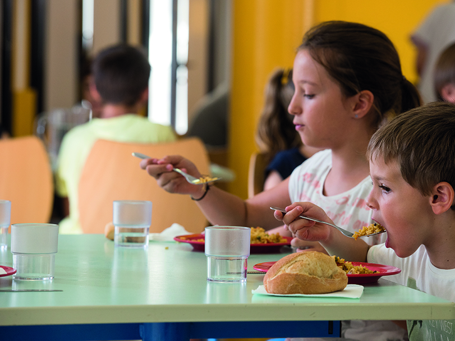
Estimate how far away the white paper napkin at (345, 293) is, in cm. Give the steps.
Endpoints: (251, 291), (363, 291)
Real size ≈ 16.8 cm
Size in pixels = 363 - 251 = 112 px
Focal length ≈ 1330 px
Distance from the camera = focal length * real size / size in pixels = 1330 * 16.8 / 112 = 199.5 cm
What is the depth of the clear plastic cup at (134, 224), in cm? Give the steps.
Endpoints: (132, 200), (132, 247)
Real size ≈ 9.0 cm
Size in pixels = 247 - 200 = 47 px
Distance from the camera = focal length * real size / size in pixels = 1330 * 9.0 / 47 = 254.7 cm
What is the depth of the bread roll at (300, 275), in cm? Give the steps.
Endpoints: (263, 278), (347, 277)
Real size ≈ 12.8 cm
Size in pixels = sqrt((347 - 263)^2 + (278 - 277)^2) = 84 px
Distance from the camera = focal length * real size / size in pixels = 1330 * 12.8 / 84 = 202.7 cm
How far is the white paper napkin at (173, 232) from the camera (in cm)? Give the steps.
Endpoints: (149, 239), (183, 226)
Real size ≈ 7.4 cm
Size in pixels = sqrt((183 - 149)^2 + (239 - 226)^2) = 36 px
Distance from the camera = focal length * real size / size in pixels = 1330 * 7.4 / 36 = 273.4 cm
